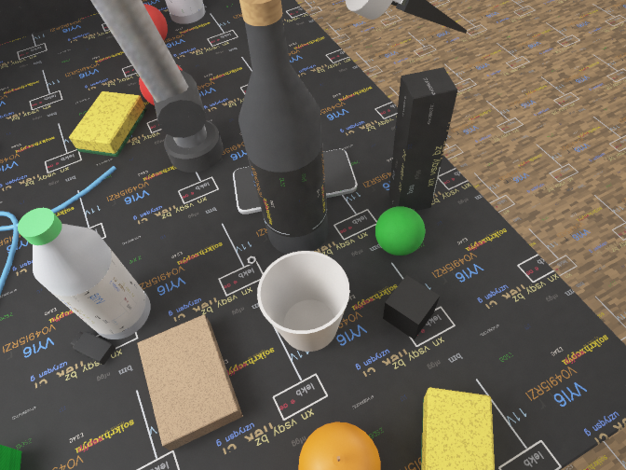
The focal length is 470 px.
| viewer distance to the ball at column 400, row 230 | 20.3 inches |
| deeper object, the bottle at column 85, row 274 vs the spot at pixel column 170, row 330 | The spot at pixel column 170, row 330 |
| the block at column 410, row 307 camera distance | 18.7 inches |
